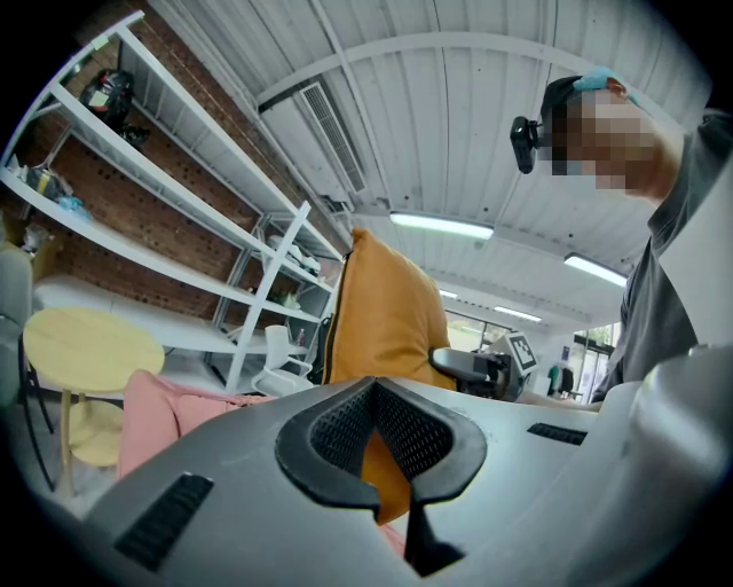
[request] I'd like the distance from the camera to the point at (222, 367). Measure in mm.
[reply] 1374 mm
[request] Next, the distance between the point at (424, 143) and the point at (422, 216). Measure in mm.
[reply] 749 mm
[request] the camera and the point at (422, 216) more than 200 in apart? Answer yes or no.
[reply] no
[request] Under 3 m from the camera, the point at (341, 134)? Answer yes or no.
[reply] yes
